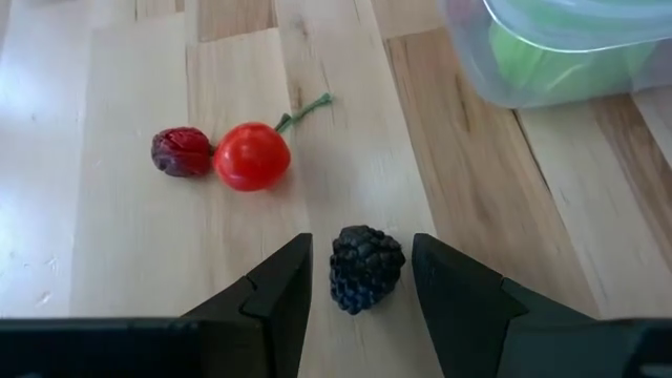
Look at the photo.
Is the blackberry within a radius of 3cm around the gripper fingertips? True or false?
Answer: True
